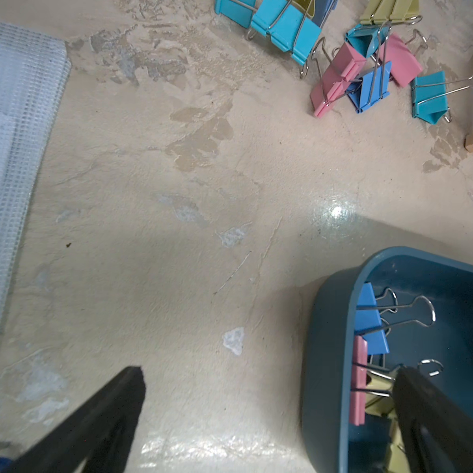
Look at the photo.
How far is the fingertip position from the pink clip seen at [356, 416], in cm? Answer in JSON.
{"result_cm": 10.8}

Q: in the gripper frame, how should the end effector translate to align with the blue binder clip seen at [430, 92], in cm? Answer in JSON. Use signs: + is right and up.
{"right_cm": 18.3, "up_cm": 8.2}

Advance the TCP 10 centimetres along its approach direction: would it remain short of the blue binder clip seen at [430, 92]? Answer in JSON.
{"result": true}

